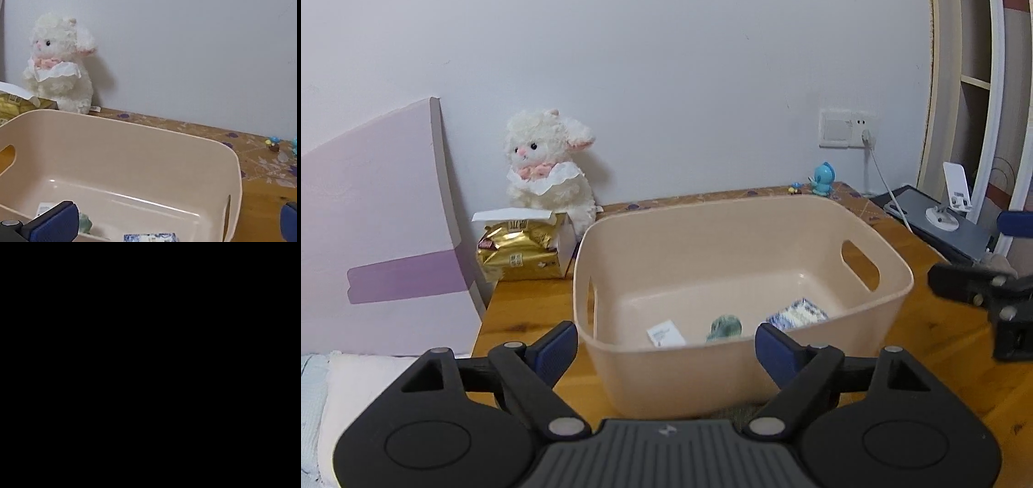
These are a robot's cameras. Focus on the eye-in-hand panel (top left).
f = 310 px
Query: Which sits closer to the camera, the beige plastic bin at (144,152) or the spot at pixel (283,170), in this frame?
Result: beige plastic bin at (144,152)
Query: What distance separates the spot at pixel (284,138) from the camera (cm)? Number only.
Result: 68.5
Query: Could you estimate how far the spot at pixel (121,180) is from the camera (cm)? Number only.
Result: 44.6
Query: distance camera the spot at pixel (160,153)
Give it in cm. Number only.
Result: 41.7
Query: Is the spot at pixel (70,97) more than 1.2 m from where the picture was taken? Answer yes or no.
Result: No.
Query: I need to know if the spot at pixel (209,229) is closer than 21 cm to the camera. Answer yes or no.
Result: No.
